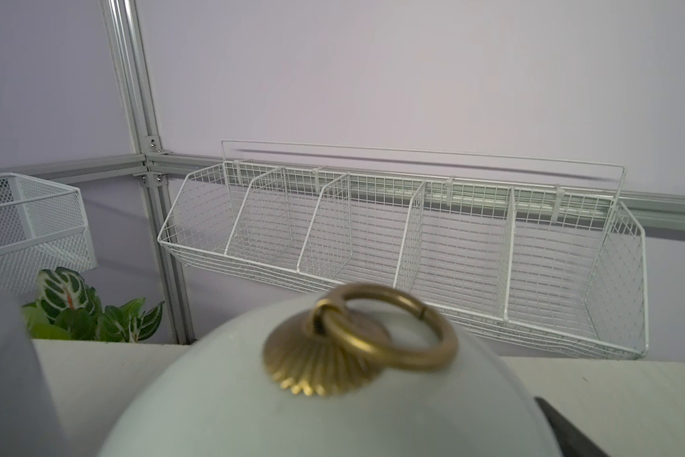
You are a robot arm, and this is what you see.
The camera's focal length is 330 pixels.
the plant at <67, 313> forward distance from tips along the gripper's pointing direction: 197 mm.
the plant at <67, 313> lateral position vs fingertips: Left by 302 mm.
